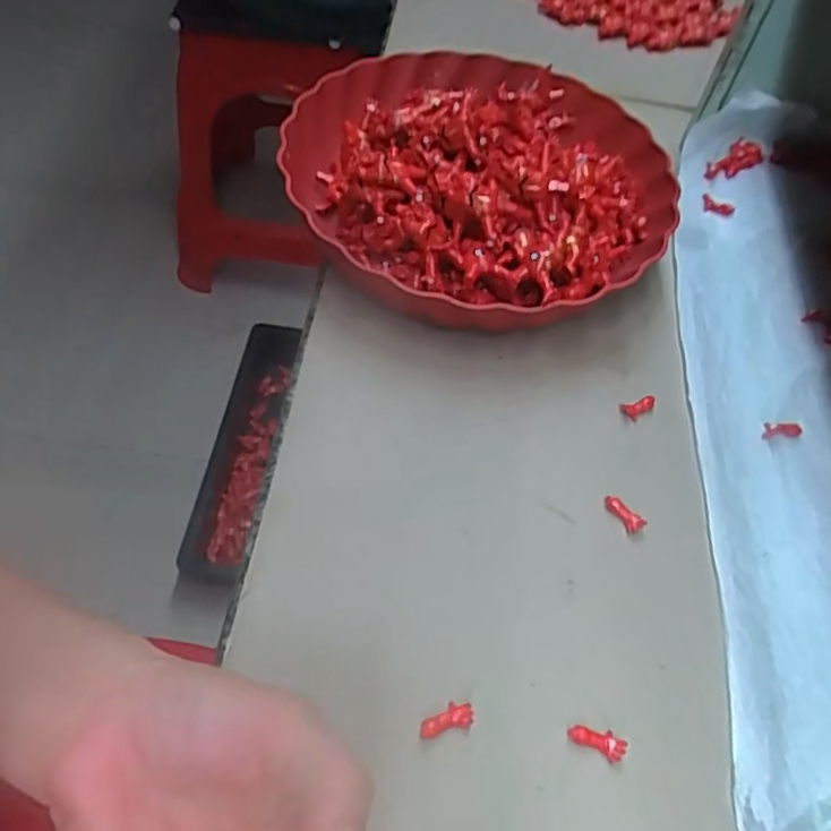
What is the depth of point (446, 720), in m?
0.306
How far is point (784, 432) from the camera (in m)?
0.396
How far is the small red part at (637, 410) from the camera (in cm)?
41.9
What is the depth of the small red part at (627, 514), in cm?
37.6
